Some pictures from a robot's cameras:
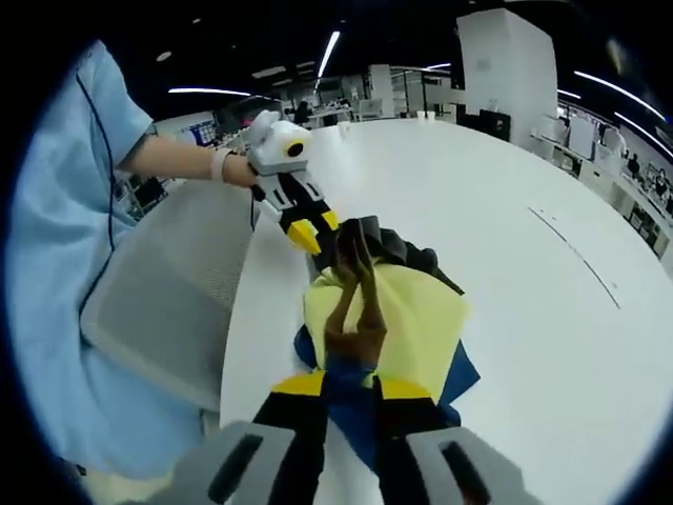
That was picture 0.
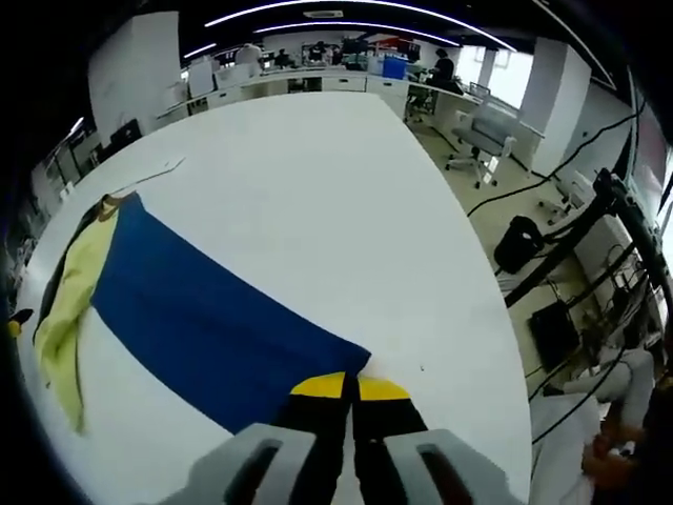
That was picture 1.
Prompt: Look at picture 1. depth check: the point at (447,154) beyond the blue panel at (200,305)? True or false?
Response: true

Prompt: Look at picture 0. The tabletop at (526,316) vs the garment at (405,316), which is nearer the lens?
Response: the garment

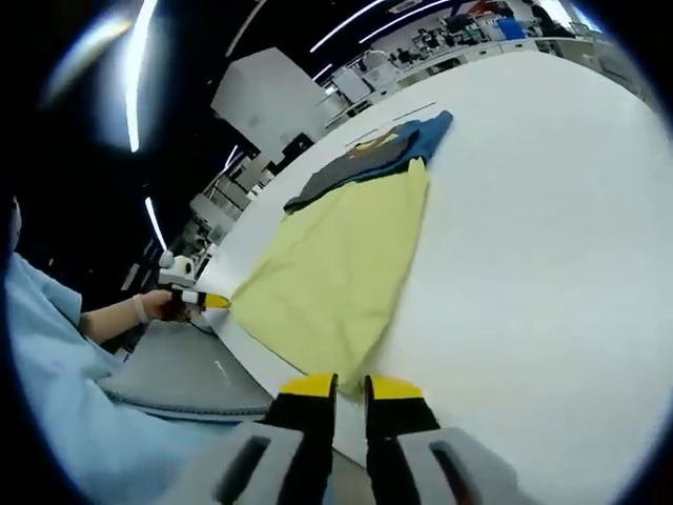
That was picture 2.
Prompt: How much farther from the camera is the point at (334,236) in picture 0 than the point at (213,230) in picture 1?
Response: 2.9 in

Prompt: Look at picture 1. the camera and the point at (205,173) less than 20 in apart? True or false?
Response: true

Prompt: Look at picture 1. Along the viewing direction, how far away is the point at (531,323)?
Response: roughly 38.4 in

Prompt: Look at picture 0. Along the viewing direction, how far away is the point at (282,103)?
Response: roughly 179.4 in

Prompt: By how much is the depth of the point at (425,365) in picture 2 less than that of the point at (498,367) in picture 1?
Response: 0.8 in

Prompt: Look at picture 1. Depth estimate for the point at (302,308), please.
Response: roughly 6.0 in

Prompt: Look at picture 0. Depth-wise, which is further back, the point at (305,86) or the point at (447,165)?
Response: the point at (305,86)

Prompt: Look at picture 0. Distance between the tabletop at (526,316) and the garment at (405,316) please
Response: roughly 6.8 in

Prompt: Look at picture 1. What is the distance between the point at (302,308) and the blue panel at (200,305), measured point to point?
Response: roughly 3.3 in

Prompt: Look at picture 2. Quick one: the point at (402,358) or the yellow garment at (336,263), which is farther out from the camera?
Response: the yellow garment at (336,263)

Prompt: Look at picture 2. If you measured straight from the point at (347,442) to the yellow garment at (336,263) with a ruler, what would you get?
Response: roughly 6.3 in

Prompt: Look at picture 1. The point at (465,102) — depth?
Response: roughly 67.4 in

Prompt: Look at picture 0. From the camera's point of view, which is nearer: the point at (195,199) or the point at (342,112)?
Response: the point at (195,199)

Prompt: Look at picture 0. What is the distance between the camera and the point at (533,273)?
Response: roughly 9.3 in

